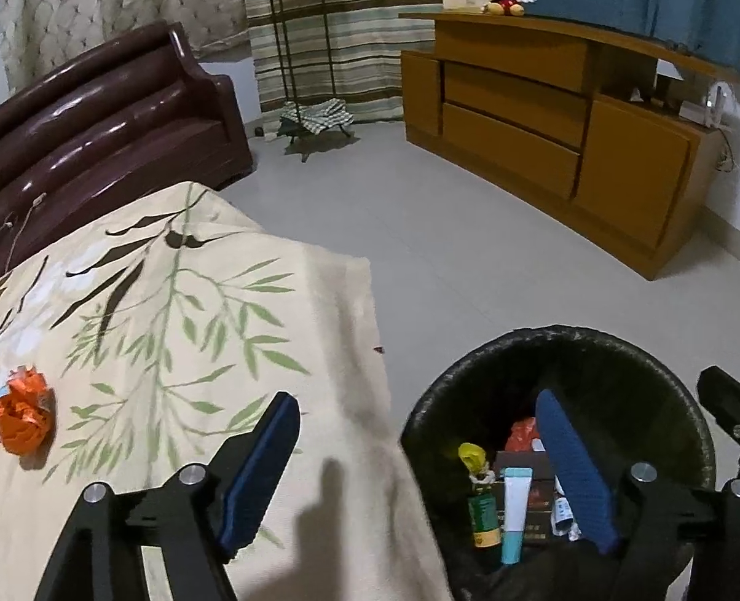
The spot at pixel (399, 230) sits 1.3 m from the camera.
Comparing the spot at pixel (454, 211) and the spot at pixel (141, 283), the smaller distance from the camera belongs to the spot at pixel (141, 283).
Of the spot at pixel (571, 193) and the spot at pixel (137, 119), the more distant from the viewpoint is the spot at pixel (137, 119).
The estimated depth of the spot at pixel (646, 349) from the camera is 0.8 m.
